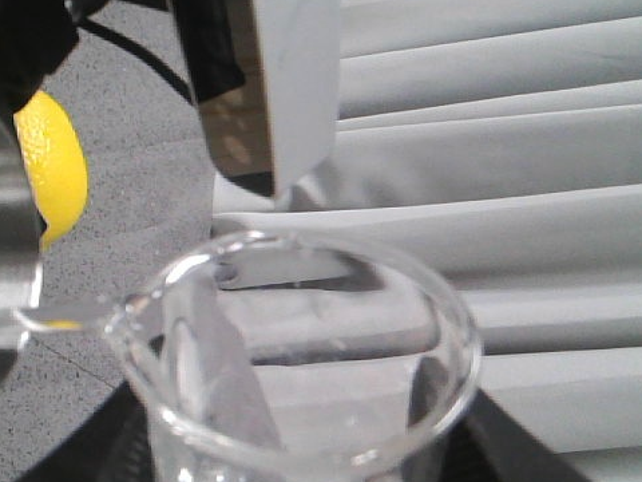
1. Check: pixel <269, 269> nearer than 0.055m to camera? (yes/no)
No
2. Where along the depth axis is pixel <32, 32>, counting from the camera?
0.121m
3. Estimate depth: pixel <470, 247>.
0.680m
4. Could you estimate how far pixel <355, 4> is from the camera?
0.848m
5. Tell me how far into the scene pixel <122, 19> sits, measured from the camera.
0.575m
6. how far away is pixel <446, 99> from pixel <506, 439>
0.734m
